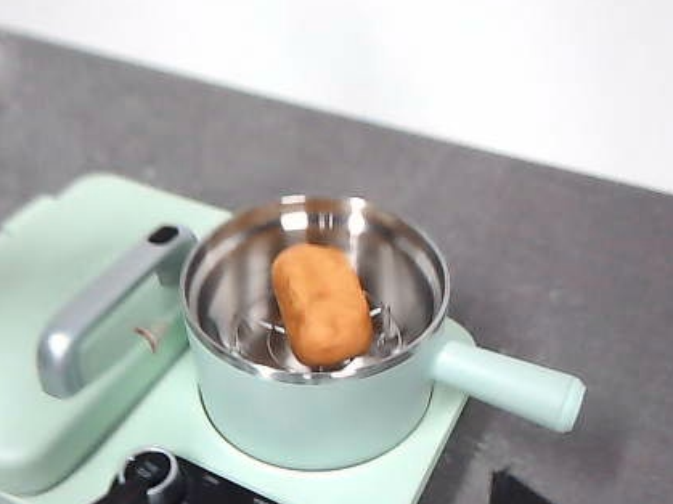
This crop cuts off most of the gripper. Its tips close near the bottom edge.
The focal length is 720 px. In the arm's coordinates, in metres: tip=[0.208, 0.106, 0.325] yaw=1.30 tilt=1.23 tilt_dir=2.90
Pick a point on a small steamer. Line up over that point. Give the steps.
Small steamer: pixel (257, 337)
Where the gripper would land: below the picture
Offset right in the picture ≈ -0.050 m
Offset up in the picture ≈ 0.264 m
Picture right, in the arm's axes = (cos(yaw), sin(yaw)) = (cos(1.30), sin(1.30)) = (0.267, 0.964)
Picture up, in the arm's axes = (-sin(yaw), cos(yaw)) = (-0.964, 0.267)
Move = offset right × picture right + offset up × picture up = -0.050 × (0.267, 0.964) + 0.264 × (-0.964, 0.267) = (-0.268, 0.022) m
New position = tip + move = (0.208, 0.106) + (-0.268, 0.022) = (-0.060, 0.128) m
Distance to move = √((-0.268)² + 0.022²) = 0.269 m
Lined up before the move (within 0.02 m)? 0.269 ≥ 0.02, so no
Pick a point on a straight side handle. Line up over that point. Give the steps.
Straight side handle: pixel (514, 384)
Where the gripper would land: below the picture
Offset right in the picture ≈ 0.095 m
Offset up in the picture ≈ 0.204 m
Picture right, in the arm's axes = (cos(yaw), sin(yaw)) = (cos(1.30), sin(1.30)) = (0.267, 0.964)
Picture up, in the arm's axes = (-sin(yaw), cos(yaw)) = (-0.964, 0.267)
Move = offset right × picture right + offset up × picture up = 0.095 × (0.267, 0.964) + 0.204 × (-0.964, 0.267) = (-0.171, 0.146) m
New position = tip + move = (0.208, 0.106) + (-0.171, 0.146) = (0.037, 0.252) m
Distance to move = √((-0.171)² + 0.146²) = 0.225 m
Lined up before the move (within 0.02 m)? 0.225 ≥ 0.02, so no
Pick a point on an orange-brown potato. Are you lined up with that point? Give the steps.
Orange-brown potato: pixel (322, 304)
Where the gripper would land: below the picture
Offset right in the picture ≈ -0.008 m
Offset up in the picture ≈ 0.243 m
Picture right, in the arm's axes = (cos(yaw), sin(yaw)) = (cos(1.30), sin(1.30)) = (0.267, 0.964)
Picture up, in the arm's axes = (-sin(yaw), cos(yaw)) = (-0.964, 0.267)
Move = offset right × picture right + offset up × picture up = -0.008 × (0.267, 0.964) + 0.243 × (-0.964, 0.267) = (-0.236, 0.057) m
New position = tip + move = (0.208, 0.106) + (-0.236, 0.057) = (-0.028, 0.163) m
Distance to move = √((-0.236)² + 0.057²) = 0.243 m
Lined up (within 0.02 m)? 0.243 ≥ 0.02, so no
